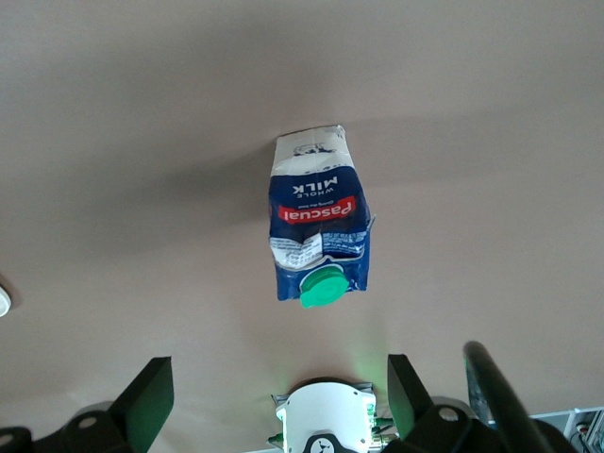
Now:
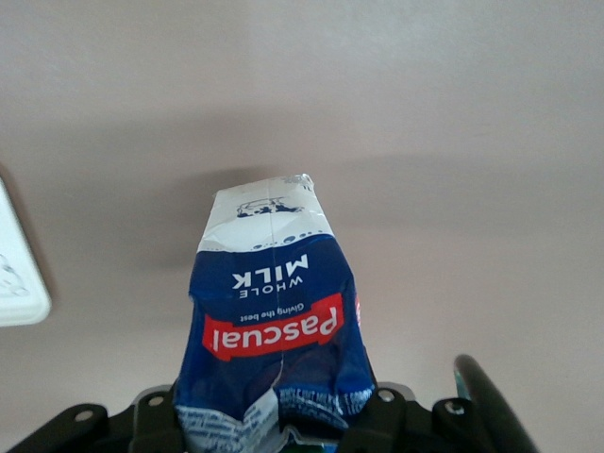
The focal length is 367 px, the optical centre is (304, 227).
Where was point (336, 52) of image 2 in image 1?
[186, 17]
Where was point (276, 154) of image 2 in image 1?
[161, 135]
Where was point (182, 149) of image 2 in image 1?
[69, 145]
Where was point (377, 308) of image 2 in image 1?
hidden
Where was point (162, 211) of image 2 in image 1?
[75, 206]
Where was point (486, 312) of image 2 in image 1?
[419, 255]
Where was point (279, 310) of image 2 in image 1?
moved
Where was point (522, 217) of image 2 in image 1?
[436, 159]
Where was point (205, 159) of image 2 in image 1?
[95, 152]
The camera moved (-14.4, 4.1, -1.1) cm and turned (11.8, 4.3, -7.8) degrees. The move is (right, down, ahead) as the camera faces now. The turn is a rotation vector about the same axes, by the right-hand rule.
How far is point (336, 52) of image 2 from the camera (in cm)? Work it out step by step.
Match in image 1: (186, 17)
Lens distortion: small
With the camera's turn undone = (186, 17) rotated by (-11.8, -4.3, 7.8) degrees = (190, 90)
Parallax in x = 190 - 336 = -146 px
Pixels from centre = 190 - 304 = -114 px
Depth = (focal length × move right - pixels from centre × move ahead) / parallax = (367 × (-14.4) - (-114) × (-1.1)) / (-146) = (-5284.8 - 125.4) / (-146) = -5410.2 / (-146) = 37.1 cm
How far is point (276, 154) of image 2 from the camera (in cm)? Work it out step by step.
Match in image 1: (161, 135)
Lens distortion: small
With the camera's turn undone = (161, 135) rotated by (-11.8, -4.3, 7.8) degrees = (143, 191)
Parallax in x = 143 - 276 = -133 px
Pixels from centre = 143 - 304 = -161 px
Depth = (focal length × move right - pixels from centre × move ahead) / parallax = (367 × (-14.4) - (-161) × (-1.1)) / (-133) = (-5284.8 - 177.1) / (-133) = -5461.9 / (-133) = 41.1 cm
